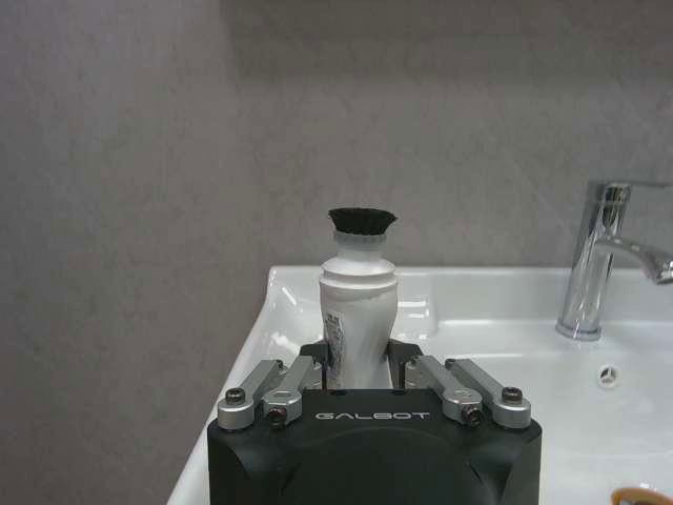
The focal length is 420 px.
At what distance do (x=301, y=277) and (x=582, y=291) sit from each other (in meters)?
0.35

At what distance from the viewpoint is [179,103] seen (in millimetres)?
535

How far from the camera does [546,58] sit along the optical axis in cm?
52.2

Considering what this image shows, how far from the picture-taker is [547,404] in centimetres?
46.7

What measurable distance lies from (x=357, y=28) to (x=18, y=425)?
765 millimetres

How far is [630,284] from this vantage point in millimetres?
560

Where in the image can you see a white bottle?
[358, 321]

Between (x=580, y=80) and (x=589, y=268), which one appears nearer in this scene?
(x=589, y=268)

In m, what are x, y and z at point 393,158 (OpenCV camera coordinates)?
(0.074, -0.132, 0.548)

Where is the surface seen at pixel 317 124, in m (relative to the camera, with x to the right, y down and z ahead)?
(-0.027, -0.174, 0.539)

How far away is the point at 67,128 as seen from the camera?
21.37 inches

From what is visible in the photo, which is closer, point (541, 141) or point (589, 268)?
point (589, 268)

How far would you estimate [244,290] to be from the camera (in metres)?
0.59

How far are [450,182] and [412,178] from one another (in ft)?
0.17

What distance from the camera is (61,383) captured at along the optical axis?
0.62 m

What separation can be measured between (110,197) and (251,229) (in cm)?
19.6

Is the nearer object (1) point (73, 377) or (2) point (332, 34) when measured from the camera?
(2) point (332, 34)

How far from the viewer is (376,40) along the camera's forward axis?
0.52 meters
